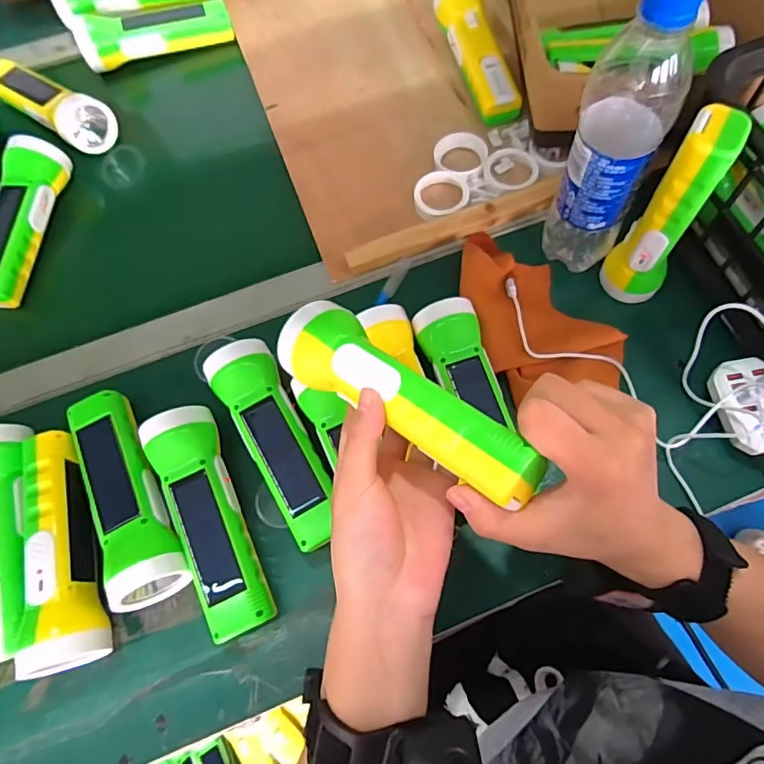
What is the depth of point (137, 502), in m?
0.365
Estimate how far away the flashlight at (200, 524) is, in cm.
37.7
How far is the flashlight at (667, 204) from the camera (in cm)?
38.0
